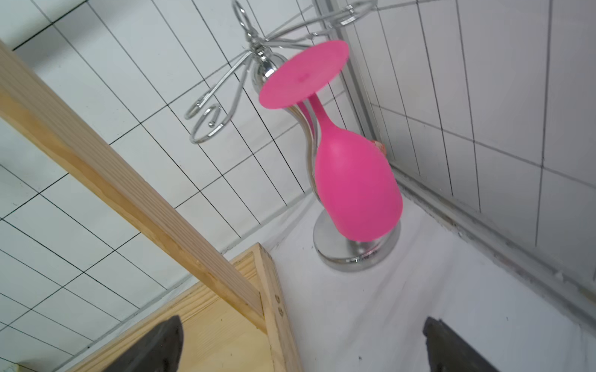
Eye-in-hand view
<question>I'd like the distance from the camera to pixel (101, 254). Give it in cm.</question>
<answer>The depth is 52.7 cm.</answer>
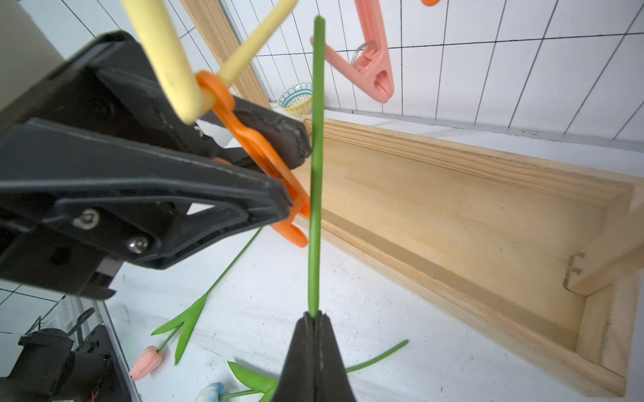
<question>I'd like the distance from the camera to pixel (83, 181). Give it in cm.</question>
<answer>The depth is 6.3 cm.</answer>
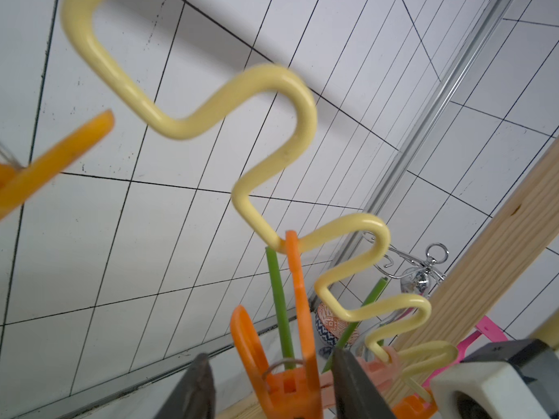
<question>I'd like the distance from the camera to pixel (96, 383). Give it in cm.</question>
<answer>The depth is 36.4 cm.</answer>
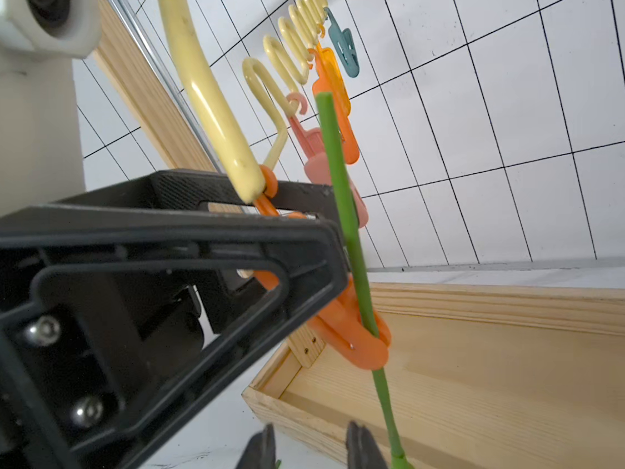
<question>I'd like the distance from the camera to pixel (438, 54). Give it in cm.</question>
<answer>The depth is 48.6 cm.</answer>
